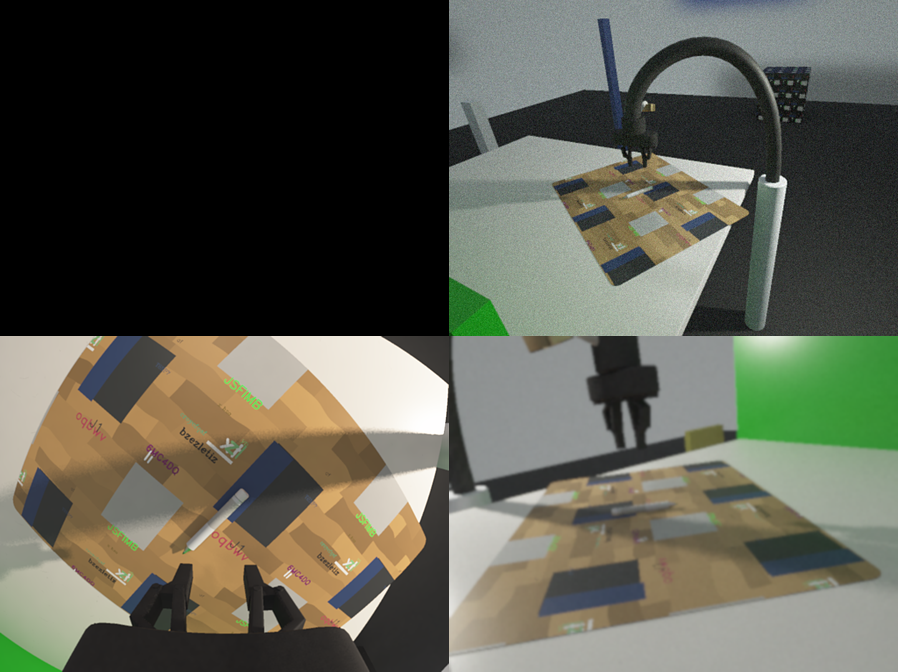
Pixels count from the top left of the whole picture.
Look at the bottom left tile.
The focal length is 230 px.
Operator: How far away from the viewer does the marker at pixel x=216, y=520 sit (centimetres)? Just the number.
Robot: 25.8
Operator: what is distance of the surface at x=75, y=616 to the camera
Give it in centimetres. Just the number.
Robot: 33.8
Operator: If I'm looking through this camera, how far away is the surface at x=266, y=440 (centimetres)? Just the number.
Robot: 24.3
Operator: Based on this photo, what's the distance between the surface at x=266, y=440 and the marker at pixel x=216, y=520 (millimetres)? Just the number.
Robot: 107
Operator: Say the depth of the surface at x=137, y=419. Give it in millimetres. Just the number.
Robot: 238
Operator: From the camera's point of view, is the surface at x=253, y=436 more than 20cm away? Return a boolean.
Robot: true
